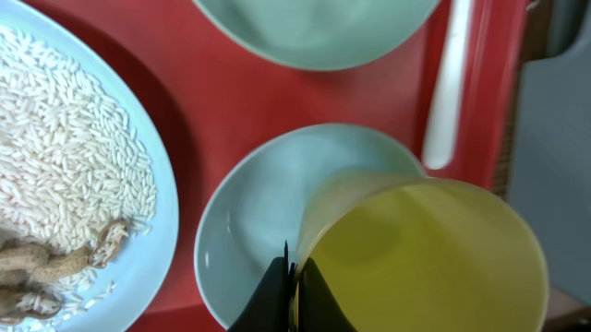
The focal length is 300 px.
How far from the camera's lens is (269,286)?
0.239 ft

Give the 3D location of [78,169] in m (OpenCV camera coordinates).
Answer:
(-0.102, 0.001, 0.139)

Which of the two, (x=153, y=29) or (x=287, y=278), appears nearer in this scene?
(x=287, y=278)

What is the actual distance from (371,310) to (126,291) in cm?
12.5

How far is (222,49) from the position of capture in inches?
5.87

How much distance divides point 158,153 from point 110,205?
3.8 cm

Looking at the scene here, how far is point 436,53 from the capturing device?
0.18m

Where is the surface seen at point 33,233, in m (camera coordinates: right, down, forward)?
(-0.124, 0.032, 0.140)

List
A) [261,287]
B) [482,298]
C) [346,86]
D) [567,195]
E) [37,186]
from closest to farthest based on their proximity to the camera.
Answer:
1. [261,287]
2. [482,298]
3. [37,186]
4. [346,86]
5. [567,195]

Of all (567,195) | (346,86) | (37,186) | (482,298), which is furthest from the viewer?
(567,195)

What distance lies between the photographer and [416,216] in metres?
0.14

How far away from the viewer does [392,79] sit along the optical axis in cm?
17.9

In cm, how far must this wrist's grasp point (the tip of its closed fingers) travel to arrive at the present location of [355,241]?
6.4

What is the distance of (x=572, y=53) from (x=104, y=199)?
10.83 inches

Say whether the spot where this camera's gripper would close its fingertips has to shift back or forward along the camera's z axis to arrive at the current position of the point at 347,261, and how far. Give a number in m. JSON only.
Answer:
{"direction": "forward", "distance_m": 0.053}

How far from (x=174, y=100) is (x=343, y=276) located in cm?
12.0

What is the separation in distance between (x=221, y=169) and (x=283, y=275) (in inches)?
3.83

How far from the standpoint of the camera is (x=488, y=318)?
0.10 m

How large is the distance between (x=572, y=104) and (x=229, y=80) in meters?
0.21

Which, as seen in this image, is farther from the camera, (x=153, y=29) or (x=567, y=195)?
(x=567, y=195)

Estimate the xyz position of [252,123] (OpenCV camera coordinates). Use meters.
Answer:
(-0.024, -0.024, 0.162)

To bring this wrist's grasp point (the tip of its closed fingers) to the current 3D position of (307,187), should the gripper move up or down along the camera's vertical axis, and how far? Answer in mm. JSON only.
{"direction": "up", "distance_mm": 22}

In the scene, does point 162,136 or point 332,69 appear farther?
point 162,136

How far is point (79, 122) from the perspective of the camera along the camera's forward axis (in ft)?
0.44

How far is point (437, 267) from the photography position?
0.420 feet

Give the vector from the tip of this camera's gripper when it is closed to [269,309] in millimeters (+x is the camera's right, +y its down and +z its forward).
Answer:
(-5, -4, -33)

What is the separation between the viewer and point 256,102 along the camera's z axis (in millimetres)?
160
